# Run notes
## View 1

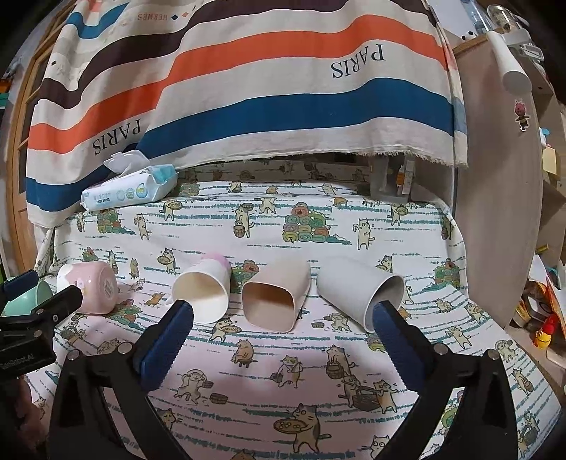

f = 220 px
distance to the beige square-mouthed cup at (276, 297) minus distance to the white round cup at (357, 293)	7 cm
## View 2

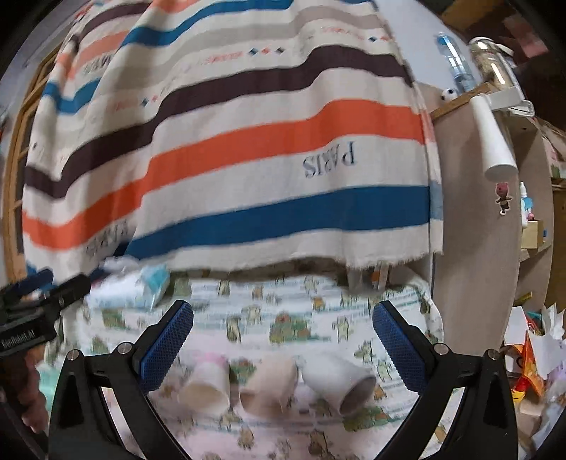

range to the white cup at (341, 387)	25 cm
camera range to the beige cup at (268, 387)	26 cm
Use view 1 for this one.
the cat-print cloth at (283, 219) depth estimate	34 cm
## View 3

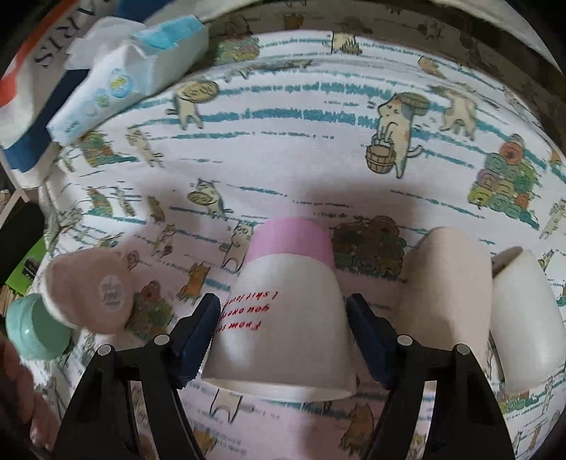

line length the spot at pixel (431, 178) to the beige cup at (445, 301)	8 cm
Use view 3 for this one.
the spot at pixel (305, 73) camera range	9 cm
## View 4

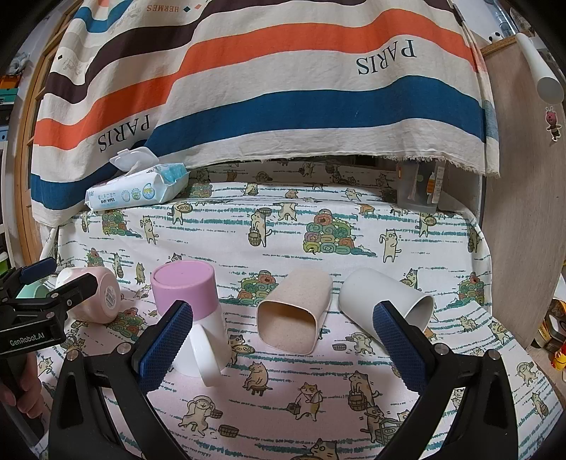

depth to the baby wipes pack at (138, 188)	29 cm
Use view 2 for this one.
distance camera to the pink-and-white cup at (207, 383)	26 cm
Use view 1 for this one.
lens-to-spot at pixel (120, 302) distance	28 cm
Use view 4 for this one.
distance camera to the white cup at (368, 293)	24 cm
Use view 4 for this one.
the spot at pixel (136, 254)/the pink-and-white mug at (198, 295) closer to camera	the pink-and-white mug at (198, 295)
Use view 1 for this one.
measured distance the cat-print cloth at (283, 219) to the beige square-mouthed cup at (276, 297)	12 cm
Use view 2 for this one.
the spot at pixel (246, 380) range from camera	35 cm
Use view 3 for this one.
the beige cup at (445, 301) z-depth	10 cm
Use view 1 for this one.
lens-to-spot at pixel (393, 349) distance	8 cm
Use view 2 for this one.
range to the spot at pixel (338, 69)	27 cm
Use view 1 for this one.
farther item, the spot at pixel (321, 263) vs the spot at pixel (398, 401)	the spot at pixel (321, 263)
